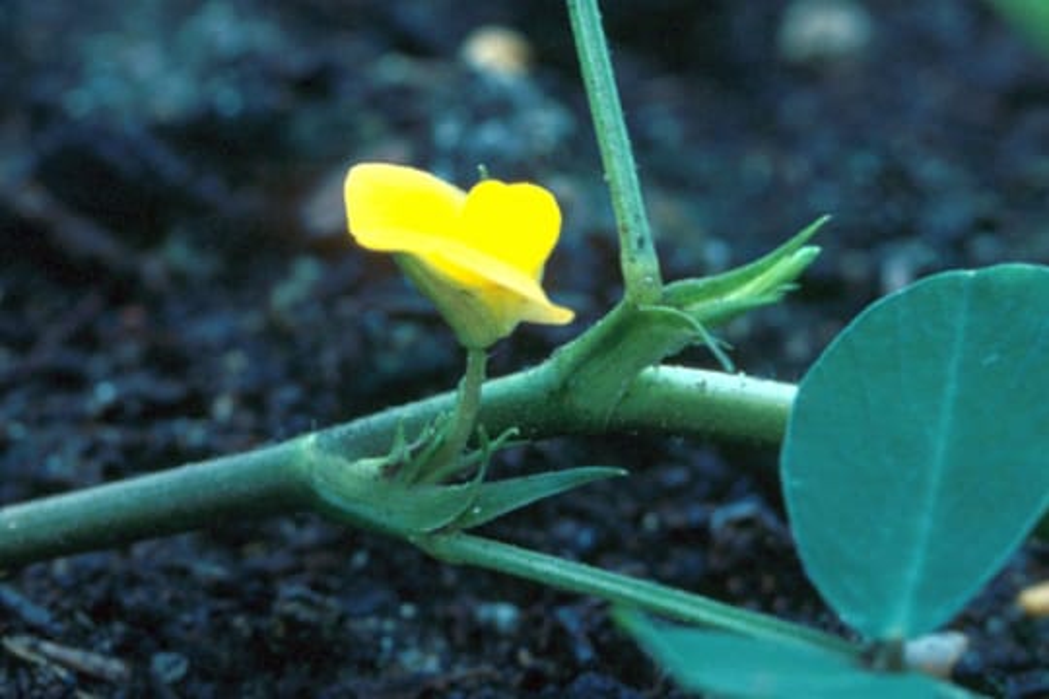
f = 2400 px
A string stretched from the spot at pixel (892, 342) to the spot at pixel (471, 296) would measure 0.02 m.
The green stem at pixel (622, 589) lies at roughly 0.10 m from the camera.
The spot at pixel (748, 567) sits 0.14 m from the camera.
Between the green stem at pixel (622, 589) and the spot at pixel (851, 529), the distance is 0.01 m.
The yellow flower sits 0.10 m from the camera.
The spot at pixel (892, 342) has a depth from the camera of 0.10 m.
The 3D distance between the spot at pixel (748, 567) and the yellow flower at pixel (461, 245) comes to 0.05 m.
From the lens, the spot at pixel (851, 529) is about 0.10 m away.
